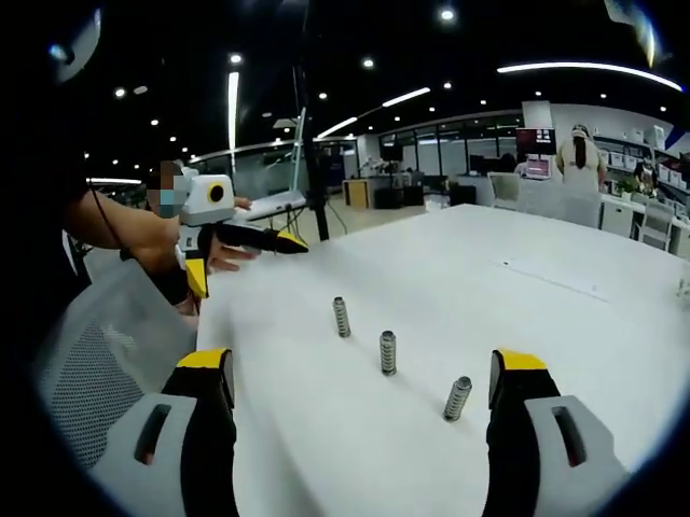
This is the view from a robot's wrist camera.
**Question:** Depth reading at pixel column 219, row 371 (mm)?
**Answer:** It's about 73 millimeters away.

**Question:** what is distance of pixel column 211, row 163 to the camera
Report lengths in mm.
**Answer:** It's 4817 millimeters away.

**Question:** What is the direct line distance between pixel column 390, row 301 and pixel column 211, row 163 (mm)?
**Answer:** About 6363 millimeters, straight-line.

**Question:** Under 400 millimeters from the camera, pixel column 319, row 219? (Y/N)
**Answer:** N

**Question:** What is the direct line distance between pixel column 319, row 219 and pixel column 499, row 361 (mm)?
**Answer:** Looks like 773 millimeters.

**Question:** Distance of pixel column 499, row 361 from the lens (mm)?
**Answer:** Roughly 79 millimeters.

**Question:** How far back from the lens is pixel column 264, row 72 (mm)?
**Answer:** About 2577 millimeters.

